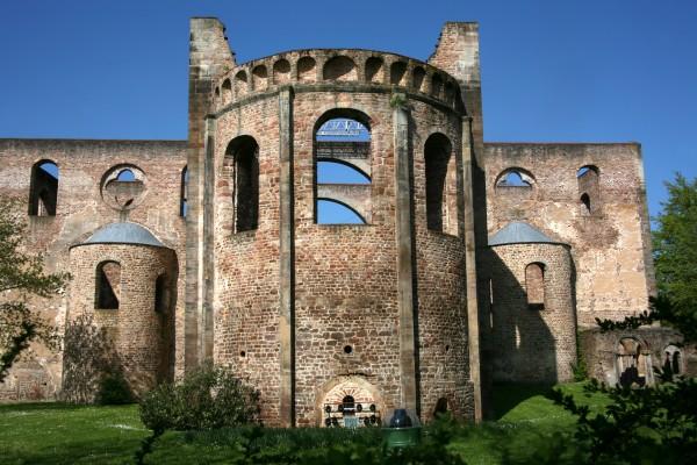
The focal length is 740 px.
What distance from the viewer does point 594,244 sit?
30859 millimetres

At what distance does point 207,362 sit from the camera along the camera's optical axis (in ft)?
53.1

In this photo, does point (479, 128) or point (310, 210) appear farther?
point (479, 128)

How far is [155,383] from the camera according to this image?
24234 millimetres

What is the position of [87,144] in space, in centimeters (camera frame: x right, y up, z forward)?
(-1046, 352, 2967)

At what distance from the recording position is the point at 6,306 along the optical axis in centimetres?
2209

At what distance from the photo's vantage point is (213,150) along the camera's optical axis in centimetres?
1752

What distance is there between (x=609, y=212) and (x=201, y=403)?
21953 millimetres

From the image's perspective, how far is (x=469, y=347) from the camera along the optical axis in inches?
666

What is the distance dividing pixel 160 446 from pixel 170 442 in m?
0.51

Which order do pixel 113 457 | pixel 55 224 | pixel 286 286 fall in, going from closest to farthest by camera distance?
pixel 113 457, pixel 286 286, pixel 55 224

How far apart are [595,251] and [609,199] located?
2.33 m

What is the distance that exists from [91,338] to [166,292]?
10.8 ft

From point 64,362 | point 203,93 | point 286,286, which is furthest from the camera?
point 64,362

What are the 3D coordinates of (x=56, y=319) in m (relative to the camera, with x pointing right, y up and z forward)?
(-11.12, -3.29, 28.14)

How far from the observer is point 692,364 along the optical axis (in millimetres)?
25641

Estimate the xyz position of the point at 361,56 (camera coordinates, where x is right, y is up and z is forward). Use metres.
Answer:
(0.30, 3.89, 16.34)

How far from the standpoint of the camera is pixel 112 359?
77.7 feet

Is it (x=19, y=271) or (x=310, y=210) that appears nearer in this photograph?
(x=310, y=210)

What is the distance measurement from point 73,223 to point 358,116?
54.9ft

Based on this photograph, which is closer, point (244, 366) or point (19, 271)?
point (244, 366)

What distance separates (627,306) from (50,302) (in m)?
23.0

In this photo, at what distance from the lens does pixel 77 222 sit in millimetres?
28859
